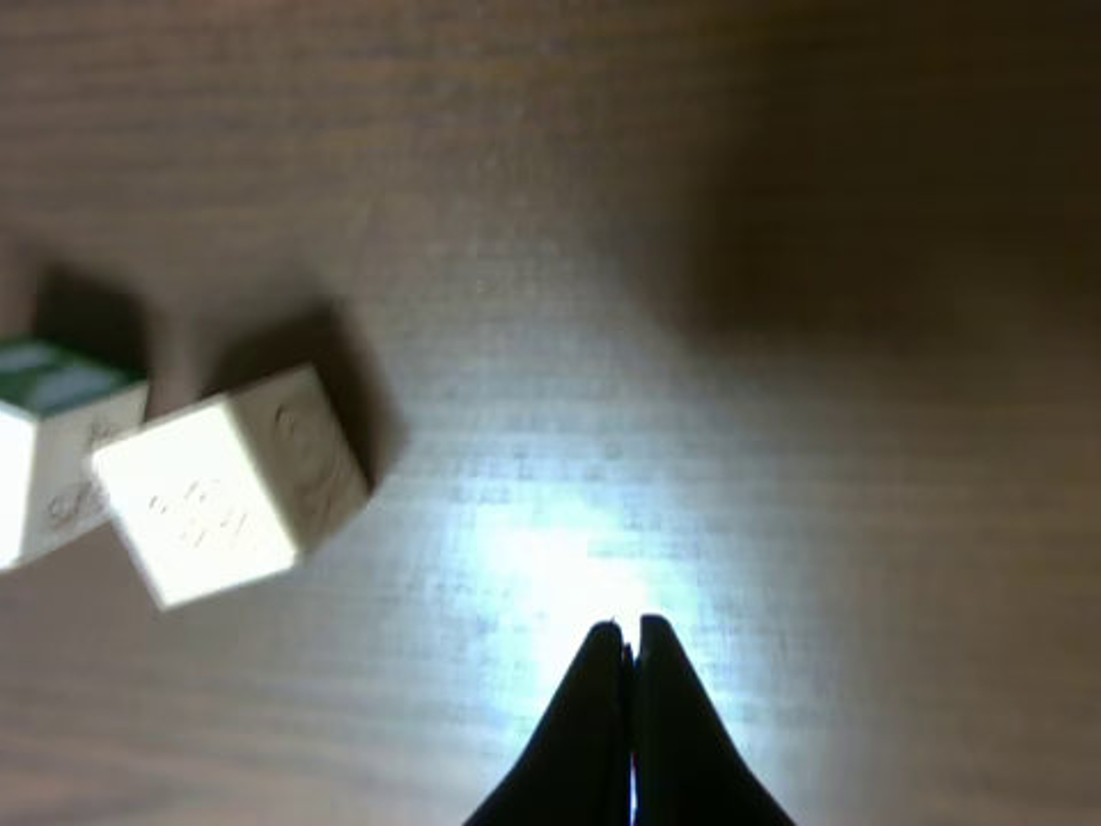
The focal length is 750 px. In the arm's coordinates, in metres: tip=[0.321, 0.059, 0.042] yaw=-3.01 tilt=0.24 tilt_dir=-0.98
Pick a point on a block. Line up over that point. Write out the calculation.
Block: pixel (5, 409)
Going straight down, the gripper lands at: (647, 528)
Gap right in the picture ≈ -0.109 m
Gap up in the picture ≈ 0.027 m
Picture right, in the arm's axes = (cos(yaw), sin(yaw)) = (cos(-3.01), sin(-3.01)) = (-0.991, -0.131)
Picture up, in the arm's axes = (-sin(yaw), cos(yaw)) = (0.131, -0.991)
Move = gap right × picture right + gap up × picture up = -0.109 × (-0.991, -0.131) + 0.027 × (0.131, -0.991) = (0.112, -0.012) m
Target = tip + move = (0.321, 0.059) + (0.112, -0.012) = (0.433, 0.047) m
Distance to move = √(0.112² + (-0.012)²) = 0.113 m
Lined up to begin with (within 0.02 m)? 0.113 ≥ 0.02, so no
